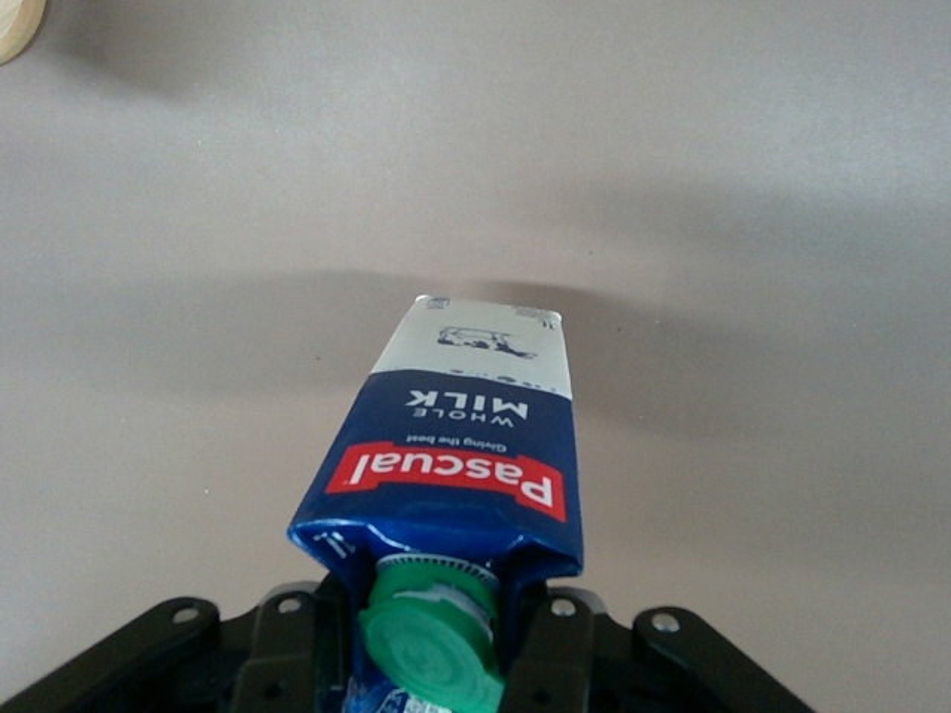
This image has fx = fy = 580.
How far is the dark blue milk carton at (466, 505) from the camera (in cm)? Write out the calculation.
Actual size ≈ 6.2 cm
Endpoints: (300, 505), (578, 505)
Size in the image = 578 − 300 = 278 px
Distance from the camera = focal length × actual size / size in the image = 580 × 6.2 / 278 = 12.9 cm
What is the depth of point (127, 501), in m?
0.466
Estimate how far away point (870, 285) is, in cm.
38.5
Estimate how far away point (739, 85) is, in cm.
34.8
